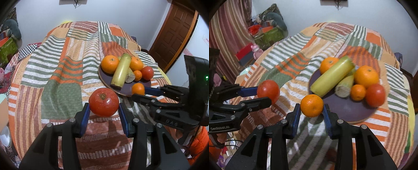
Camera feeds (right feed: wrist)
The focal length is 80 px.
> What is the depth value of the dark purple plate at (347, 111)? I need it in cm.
15.4
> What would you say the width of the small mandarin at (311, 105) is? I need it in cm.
3.3
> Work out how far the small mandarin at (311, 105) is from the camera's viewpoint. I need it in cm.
10.3
